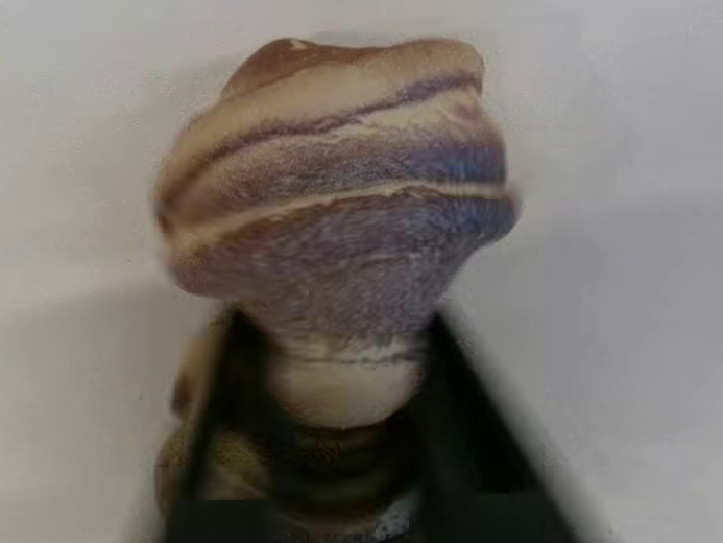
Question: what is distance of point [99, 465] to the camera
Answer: 15.9 cm

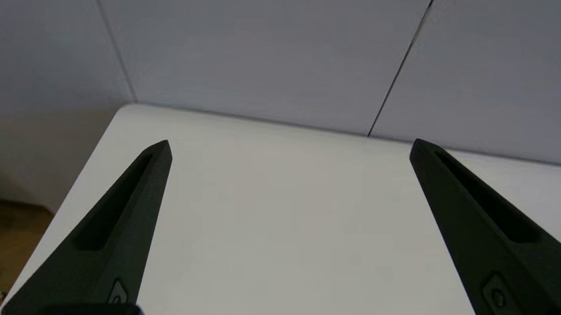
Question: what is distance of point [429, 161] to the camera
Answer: 11.4 cm

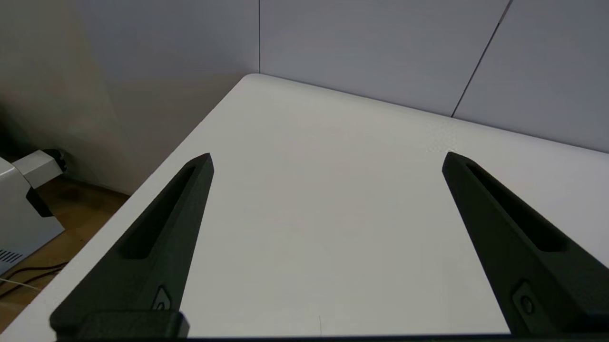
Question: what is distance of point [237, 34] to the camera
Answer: 59.6 cm

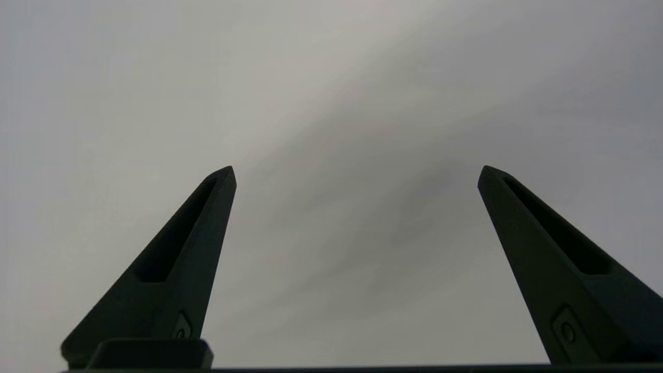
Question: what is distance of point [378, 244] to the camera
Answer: 20.9 cm

